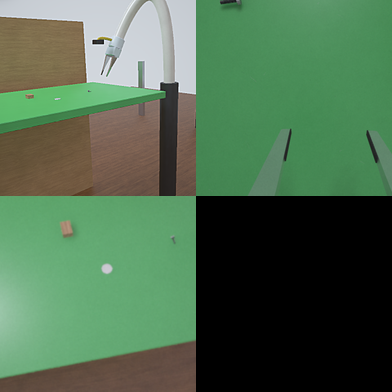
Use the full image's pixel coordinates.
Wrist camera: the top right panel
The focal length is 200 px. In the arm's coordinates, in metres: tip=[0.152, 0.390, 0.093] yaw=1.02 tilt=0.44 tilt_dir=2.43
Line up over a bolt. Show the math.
Bolt: at (232, 0)
Going straight down, the gripper lands at: (321, 119)
Gap right in the image ~ -0.096 m
Gap up in the image ~ 0.123 m
Image right, in the arm's axes = (cos(yaw), sin(yaw)) = (cos(1.02), sin(1.02)) = (0.523, 0.852)
Image up, in the arm's axes = (-sin(yaw), cos(yaw)) = (-0.852, 0.523)
Move = gap right * image right + gap up * image up = -0.096 * (0.523, 0.852) + 0.123 * (-0.852, 0.523) = (-0.155, -0.017) m
New position = tip + move = (0.152, 0.390) + (-0.155, -0.017) = (-0.003, 0.373) m
Length of the move = sqrt((-0.155)**2 + (-0.017)**2) = 0.156 m
Lined up before the move (within 0.02 m)? 0.156 >= 0.02, so no
